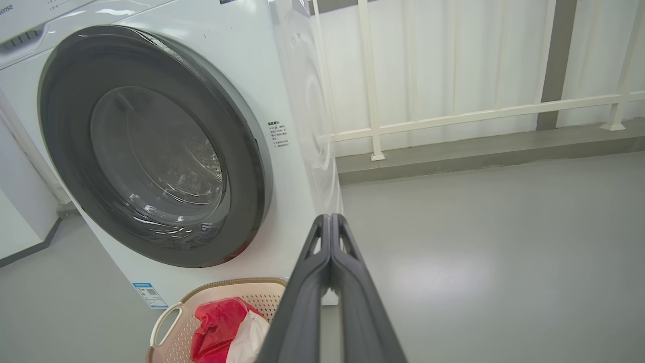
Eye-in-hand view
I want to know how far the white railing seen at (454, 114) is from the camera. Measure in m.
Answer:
1.178 metres
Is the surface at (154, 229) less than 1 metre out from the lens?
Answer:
Yes
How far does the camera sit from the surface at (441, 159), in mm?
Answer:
1195 millimetres
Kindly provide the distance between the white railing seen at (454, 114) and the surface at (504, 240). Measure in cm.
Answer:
70.1 centimetres
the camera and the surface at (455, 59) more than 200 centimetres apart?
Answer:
No
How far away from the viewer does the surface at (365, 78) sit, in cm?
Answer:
113.9 centimetres
